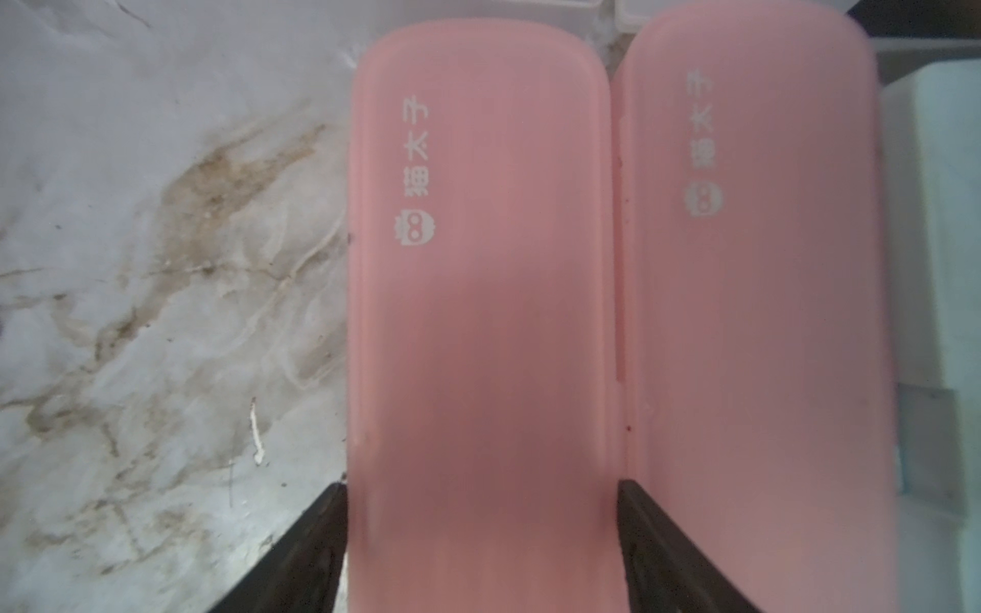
Q: Do I correct left or right to get aligned with the pink pencil case at (754, 362)?
1. right 2. left
A: 1
Q: Up or down, and how much, to bring the fingers in line with the pink pencil case at (754, 362) in the wrist camera picture?
1. up: 3.3 cm 2. down: 3.3 cm
A: 1
Q: Find the distance between the pink pencil case at (754, 362) and the camera.
1. 9.4 cm 2. 5.4 cm 3. 1.8 cm 4. 3.1 cm
A: 1
